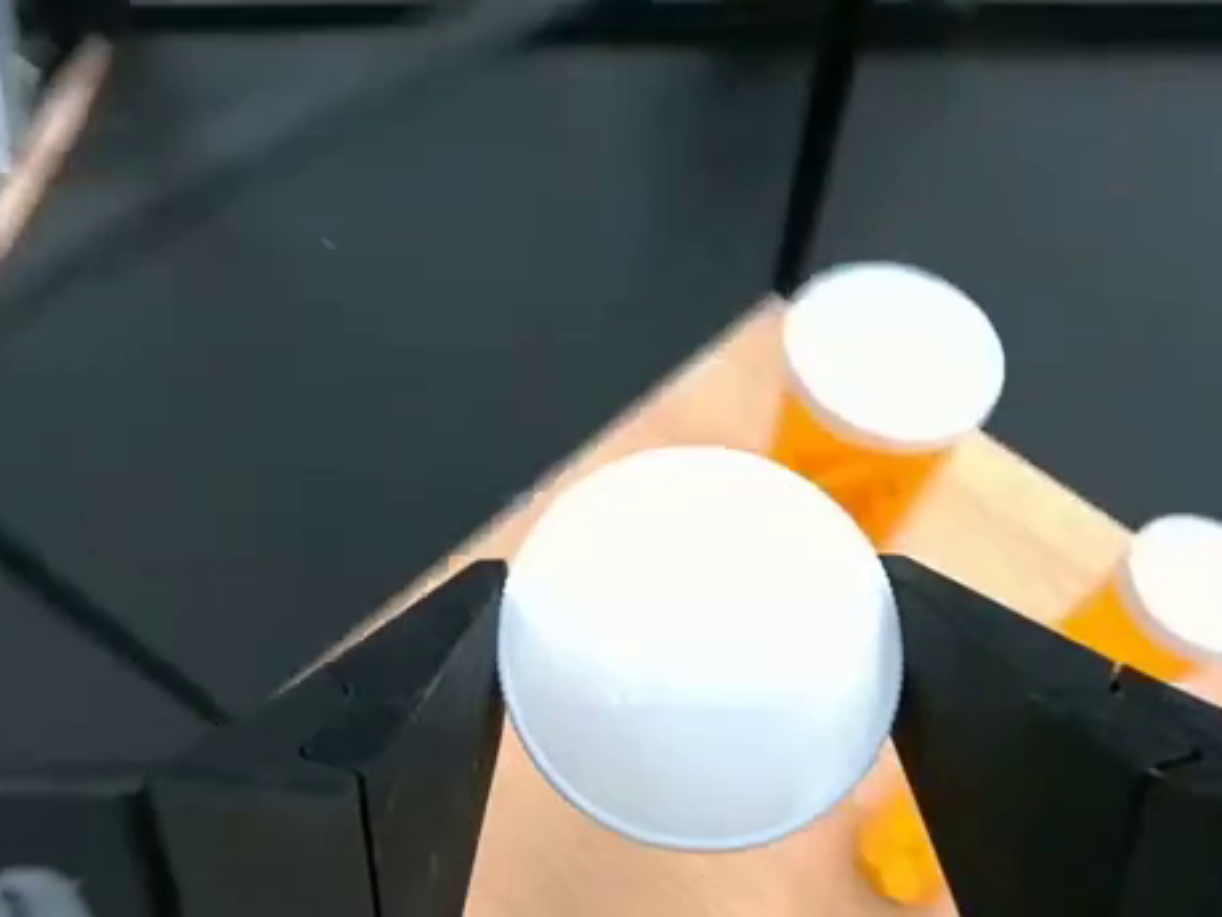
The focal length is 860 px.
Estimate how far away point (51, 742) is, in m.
0.25
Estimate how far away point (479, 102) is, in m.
0.41
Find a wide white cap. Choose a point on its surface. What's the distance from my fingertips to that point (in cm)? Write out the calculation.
Where the fingertips would meet: at (687, 589), depth ≈ 10.9 cm
Wide white cap: at (702, 641), depth ≈ 9.1 cm
Ahead = object depth - fingertip depth = 9.1 - 10.9 = -1.8 cm
Right of the fingertips ≈ 0.0 cm
Down from the fingertips ≈ 0.3 cm
Distance = √(ahead² + right² + down²) = √((-1.8)² + 0.0² + 0.3²) = 1.8 cm
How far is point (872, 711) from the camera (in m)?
0.09
